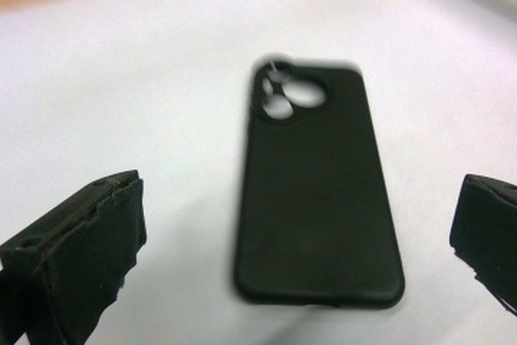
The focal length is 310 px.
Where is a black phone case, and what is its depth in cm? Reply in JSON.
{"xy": [318, 253], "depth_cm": 14.4}
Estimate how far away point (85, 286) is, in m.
0.066
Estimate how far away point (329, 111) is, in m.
0.200
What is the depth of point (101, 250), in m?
0.071
